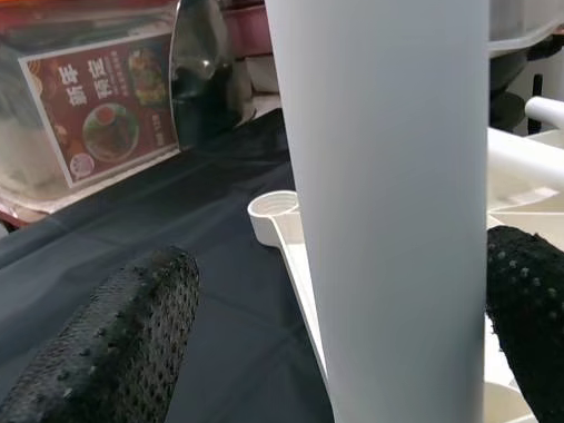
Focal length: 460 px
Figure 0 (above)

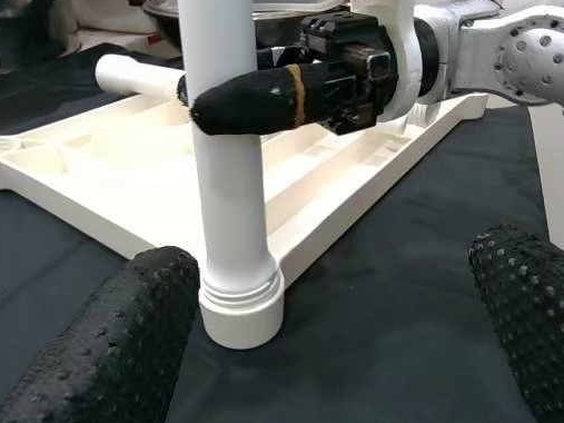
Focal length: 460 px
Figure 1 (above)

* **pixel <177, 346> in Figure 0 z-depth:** 83 mm
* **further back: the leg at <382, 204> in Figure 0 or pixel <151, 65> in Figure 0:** Pixel <151, 65> in Figure 0
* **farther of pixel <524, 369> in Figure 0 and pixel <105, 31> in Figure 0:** Pixel <105, 31> in Figure 0
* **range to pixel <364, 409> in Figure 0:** 85 mm
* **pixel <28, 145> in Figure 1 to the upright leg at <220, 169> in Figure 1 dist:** 304 mm
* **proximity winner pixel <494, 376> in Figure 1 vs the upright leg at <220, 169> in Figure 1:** The upright leg at <220, 169> in Figure 1
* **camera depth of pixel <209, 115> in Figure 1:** 208 mm
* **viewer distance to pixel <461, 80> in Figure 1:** 278 mm
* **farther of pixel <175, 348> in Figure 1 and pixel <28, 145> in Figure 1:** Pixel <28, 145> in Figure 1
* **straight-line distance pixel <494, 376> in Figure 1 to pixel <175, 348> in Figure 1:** 258 mm
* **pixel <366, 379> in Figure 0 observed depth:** 82 mm
